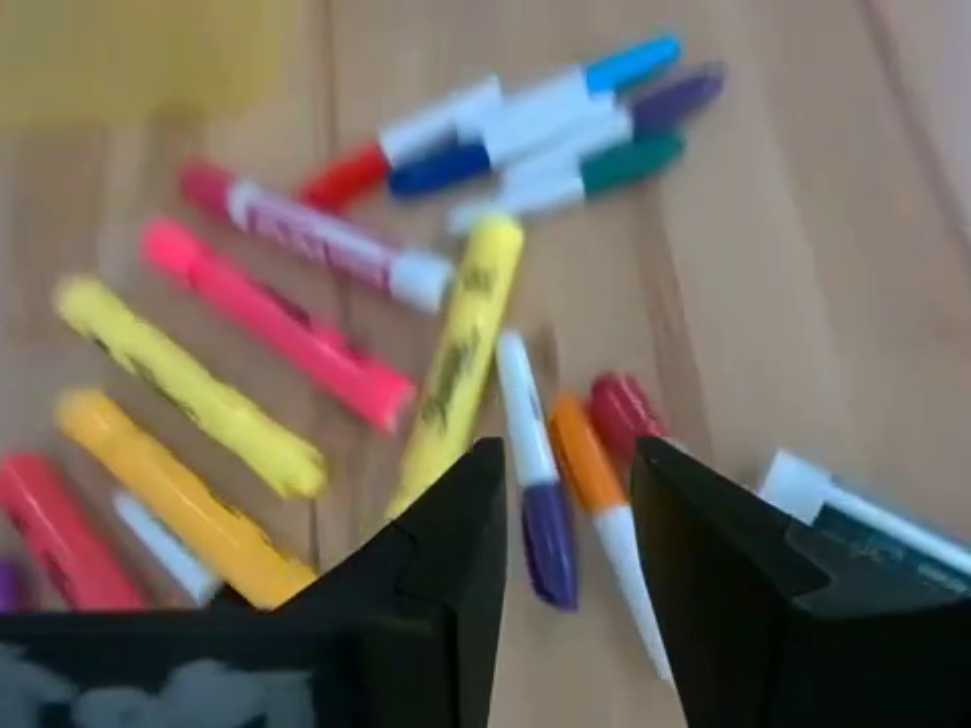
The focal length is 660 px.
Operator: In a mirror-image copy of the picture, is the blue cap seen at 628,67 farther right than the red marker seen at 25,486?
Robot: no
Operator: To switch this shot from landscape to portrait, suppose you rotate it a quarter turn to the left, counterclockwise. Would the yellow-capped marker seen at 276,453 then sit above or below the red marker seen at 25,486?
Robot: above
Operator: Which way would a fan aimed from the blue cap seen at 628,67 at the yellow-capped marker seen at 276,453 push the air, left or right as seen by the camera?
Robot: left
